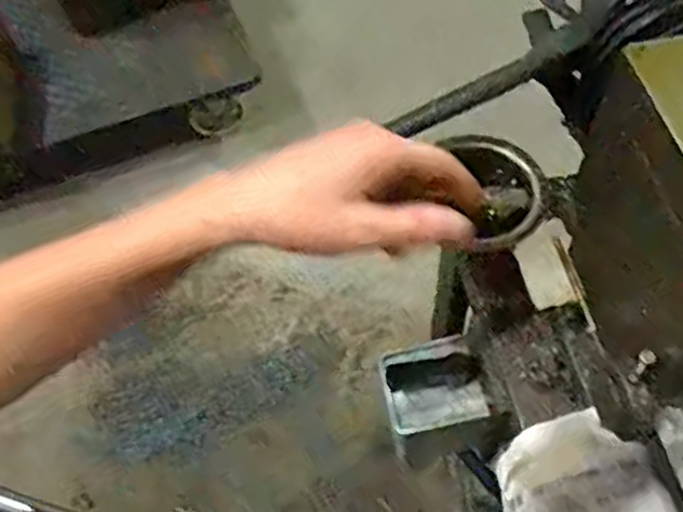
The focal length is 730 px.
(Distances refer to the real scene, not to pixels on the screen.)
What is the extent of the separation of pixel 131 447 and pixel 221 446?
0.166 m

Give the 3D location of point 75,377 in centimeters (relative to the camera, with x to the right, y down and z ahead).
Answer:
(-49.5, 22.6, 135.1)

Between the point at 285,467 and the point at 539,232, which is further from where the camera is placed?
the point at 285,467

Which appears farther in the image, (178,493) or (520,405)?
(178,493)

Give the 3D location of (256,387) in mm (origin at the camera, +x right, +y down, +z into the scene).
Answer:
(-154, 238, 1321)

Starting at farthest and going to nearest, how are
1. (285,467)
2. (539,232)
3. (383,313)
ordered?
(383,313), (285,467), (539,232)

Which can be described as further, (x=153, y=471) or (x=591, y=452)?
(x=153, y=471)

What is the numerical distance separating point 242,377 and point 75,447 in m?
0.329

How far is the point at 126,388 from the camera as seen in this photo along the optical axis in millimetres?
1349

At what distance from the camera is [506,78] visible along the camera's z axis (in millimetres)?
564

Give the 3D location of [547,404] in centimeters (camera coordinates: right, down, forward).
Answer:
(18.5, 13.3, 65.5)

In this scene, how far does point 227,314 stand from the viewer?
1508 mm

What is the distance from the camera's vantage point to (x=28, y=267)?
1.203 feet

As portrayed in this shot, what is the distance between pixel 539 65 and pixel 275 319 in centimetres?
103.3

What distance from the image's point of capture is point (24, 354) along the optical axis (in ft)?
1.274

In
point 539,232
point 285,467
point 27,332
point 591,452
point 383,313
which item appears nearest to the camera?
point 27,332

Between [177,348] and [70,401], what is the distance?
221mm

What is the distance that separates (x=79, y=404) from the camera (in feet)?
4.439

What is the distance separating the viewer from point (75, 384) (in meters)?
1.360

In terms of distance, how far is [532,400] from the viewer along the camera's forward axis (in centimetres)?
66.3

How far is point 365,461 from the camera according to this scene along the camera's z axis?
129.2 cm

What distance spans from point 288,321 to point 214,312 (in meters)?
0.164

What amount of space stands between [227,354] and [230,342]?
28mm
